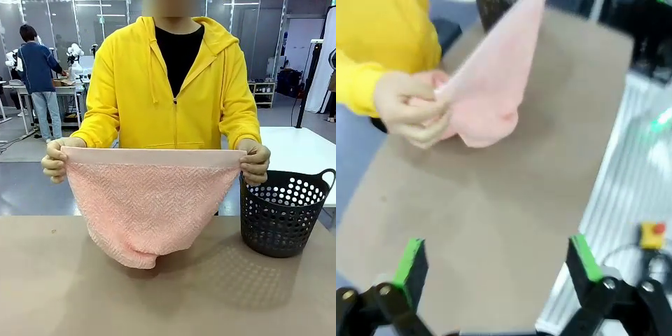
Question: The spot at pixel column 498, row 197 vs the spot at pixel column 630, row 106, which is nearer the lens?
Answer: the spot at pixel column 498, row 197

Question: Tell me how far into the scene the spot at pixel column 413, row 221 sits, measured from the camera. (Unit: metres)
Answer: ~0.620 metres

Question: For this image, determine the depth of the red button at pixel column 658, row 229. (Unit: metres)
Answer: ~0.643 metres

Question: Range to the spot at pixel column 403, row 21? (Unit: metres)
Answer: ~0.566 metres

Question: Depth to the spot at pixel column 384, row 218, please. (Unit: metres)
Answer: ~0.623 metres

